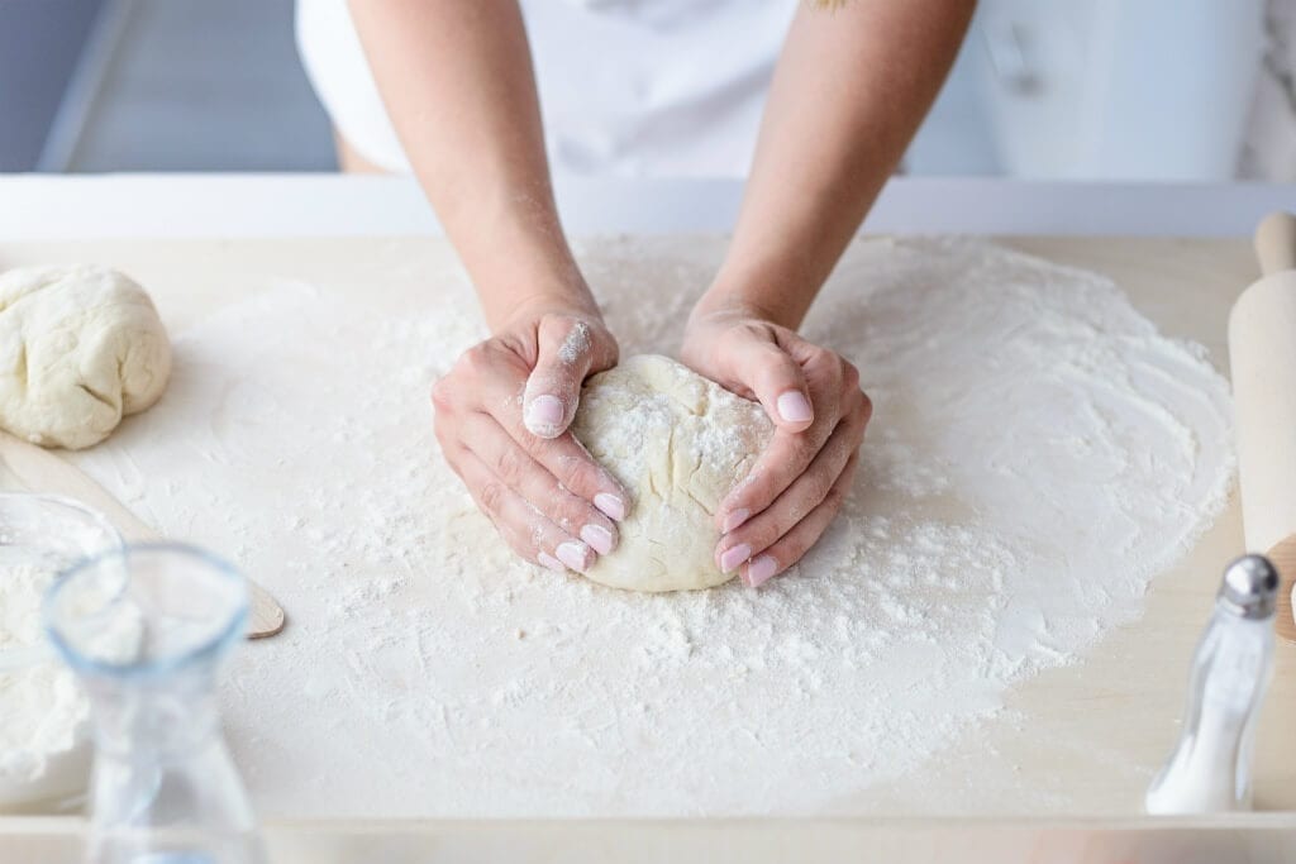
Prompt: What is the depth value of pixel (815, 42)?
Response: 1265 mm.

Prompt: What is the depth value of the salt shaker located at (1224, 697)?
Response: 865 mm.

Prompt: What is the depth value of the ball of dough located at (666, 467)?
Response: 1059 mm.

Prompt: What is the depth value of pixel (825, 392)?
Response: 1087 mm.

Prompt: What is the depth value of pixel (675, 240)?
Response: 1352 mm.

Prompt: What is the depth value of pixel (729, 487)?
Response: 1063 mm.

